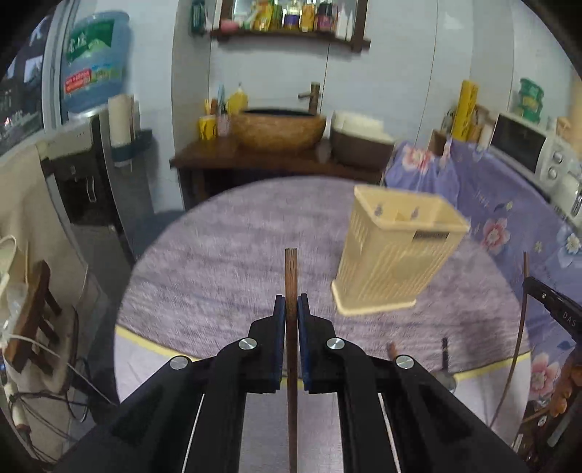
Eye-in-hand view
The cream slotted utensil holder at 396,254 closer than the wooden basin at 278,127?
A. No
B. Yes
B
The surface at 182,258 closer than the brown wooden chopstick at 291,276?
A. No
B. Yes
A
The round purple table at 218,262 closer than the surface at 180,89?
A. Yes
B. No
A
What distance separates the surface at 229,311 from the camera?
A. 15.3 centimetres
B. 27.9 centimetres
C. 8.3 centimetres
B
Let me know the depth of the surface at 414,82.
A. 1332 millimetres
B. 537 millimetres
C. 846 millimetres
C
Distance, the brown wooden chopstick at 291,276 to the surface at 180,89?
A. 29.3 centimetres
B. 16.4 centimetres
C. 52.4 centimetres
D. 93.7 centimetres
D
